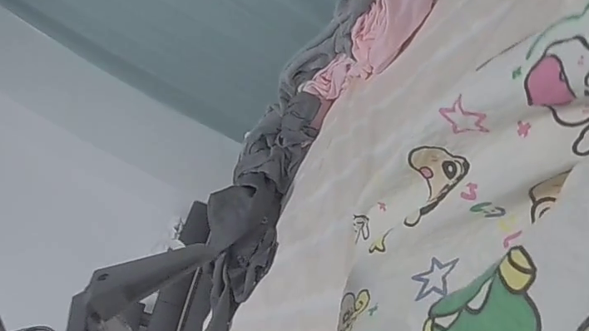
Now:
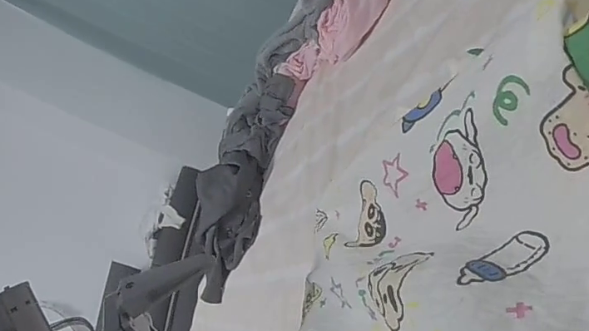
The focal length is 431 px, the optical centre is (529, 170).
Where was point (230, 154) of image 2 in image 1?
[246, 175]
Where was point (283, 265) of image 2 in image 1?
[303, 294]
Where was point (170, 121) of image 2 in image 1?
[184, 155]
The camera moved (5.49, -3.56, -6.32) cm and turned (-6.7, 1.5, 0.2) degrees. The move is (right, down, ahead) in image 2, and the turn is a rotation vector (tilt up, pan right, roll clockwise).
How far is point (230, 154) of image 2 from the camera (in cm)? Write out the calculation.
Match in image 1: (246, 175)
Lens distortion: too large to triangulate
Depth ≈ 70.1 cm
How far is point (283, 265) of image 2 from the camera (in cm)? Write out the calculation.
Match in image 1: (303, 294)
Lens distortion: too large to triangulate
Depth ≈ 48.7 cm
